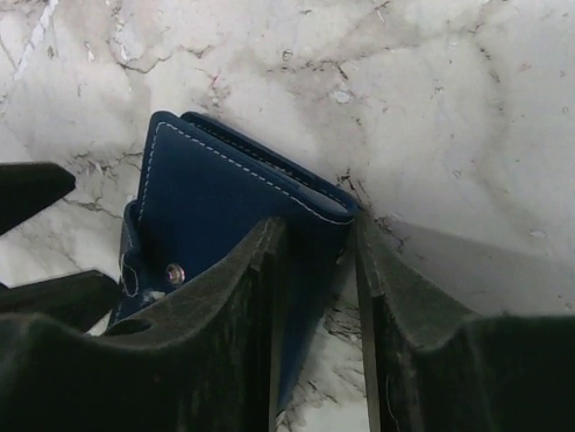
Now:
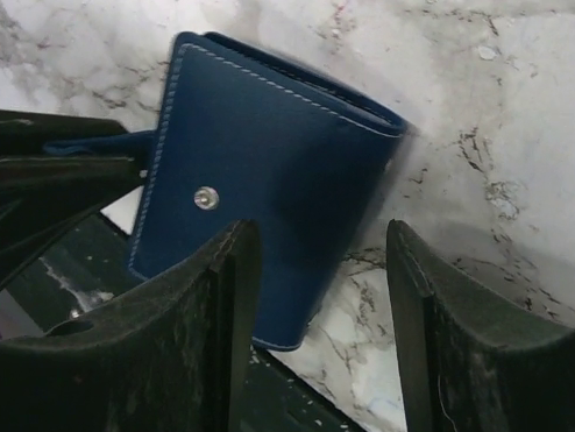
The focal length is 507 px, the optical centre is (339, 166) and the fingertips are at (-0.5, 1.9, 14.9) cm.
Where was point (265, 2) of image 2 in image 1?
[153, 84]
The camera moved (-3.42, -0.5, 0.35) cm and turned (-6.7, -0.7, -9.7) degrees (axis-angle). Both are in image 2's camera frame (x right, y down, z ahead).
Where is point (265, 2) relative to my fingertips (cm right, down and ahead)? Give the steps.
Same point in image 1: (153, 84)
Lens distortion: small
Corrected for the turn = (153, 84) rotated by (6.7, 0.7, 9.7) degrees = (176, -8)
Shift in x = 176 - 265 = -89 px
Pixels from centre = 176 - 339 = -163 px
Depth = (focal length · move right - pixels from centre · move ahead) / shift = (507 · (-3.42) - (-163) · 0.35) / (-89) = (-1733.94 - (-57.05)) / (-89) = -1676.89 / (-89) = 18.8 cm
Right of the camera = (x - centre x) · depth / focal length = (265 - 339) · 18.8 / 507 = -2.7 cm
Down from the camera = (y - centre y) · depth / focal length = (2 - 166) · 18.8 / 507 = -6.1 cm
Offset = (right, down, depth) - fingertips = (-2.7, -6.1, 18.8) - (-0.5, 1.9, 14.9) = (-2.2, -8.0, 3.9) cm
Between the fingers? no
